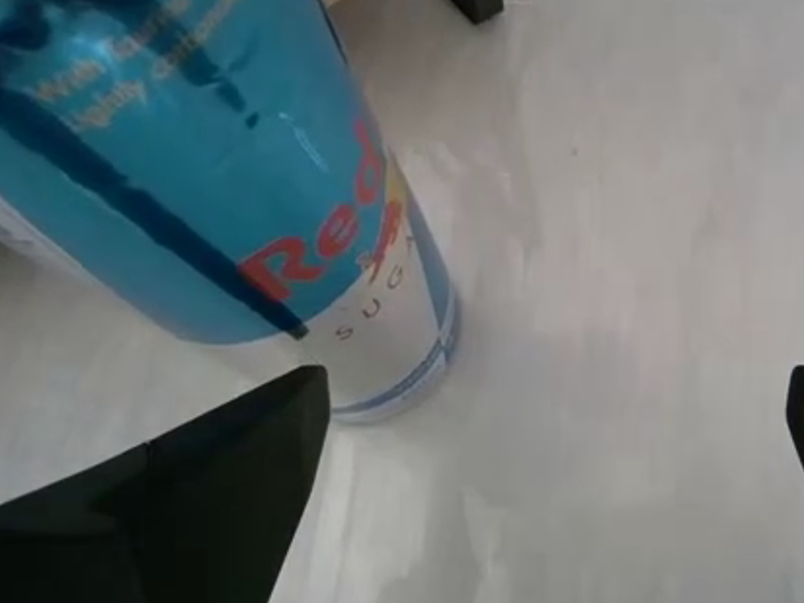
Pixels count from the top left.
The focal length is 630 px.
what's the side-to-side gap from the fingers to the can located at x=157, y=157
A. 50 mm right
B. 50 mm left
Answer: B.
